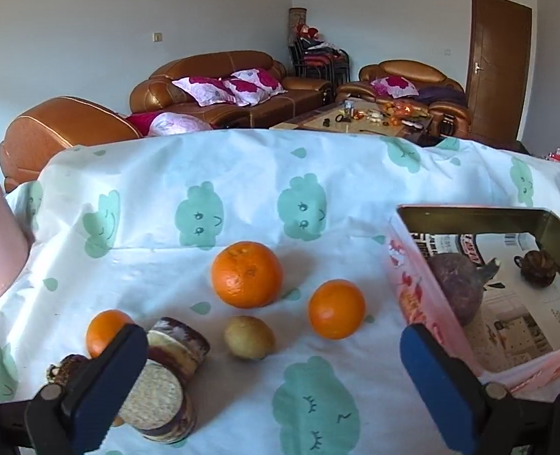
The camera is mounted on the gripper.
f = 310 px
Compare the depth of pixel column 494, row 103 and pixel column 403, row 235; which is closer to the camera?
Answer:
Pixel column 403, row 235
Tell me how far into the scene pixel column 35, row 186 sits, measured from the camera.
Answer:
0.256 m
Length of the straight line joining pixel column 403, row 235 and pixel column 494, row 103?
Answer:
4.538 m
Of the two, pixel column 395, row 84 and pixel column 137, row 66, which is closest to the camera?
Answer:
Pixel column 137, row 66
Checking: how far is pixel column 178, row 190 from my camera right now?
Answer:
0.274 m
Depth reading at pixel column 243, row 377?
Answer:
0.156 m
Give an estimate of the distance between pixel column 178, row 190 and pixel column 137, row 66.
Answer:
2.608 m
